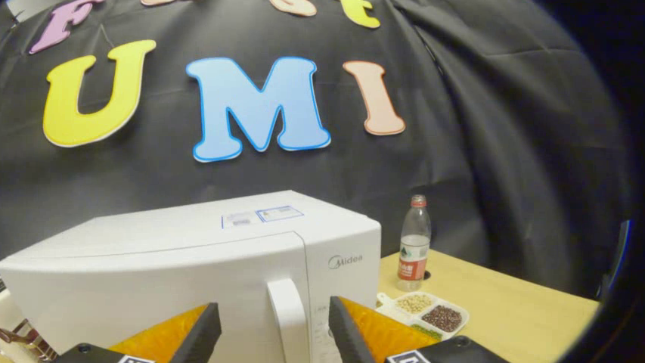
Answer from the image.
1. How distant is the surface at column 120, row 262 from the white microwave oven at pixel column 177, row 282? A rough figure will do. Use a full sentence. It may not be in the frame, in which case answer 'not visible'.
The actual distance between the white microwave oven at pixel column 177, row 282 and the surface at column 120, row 262 is close to 0.05 m.
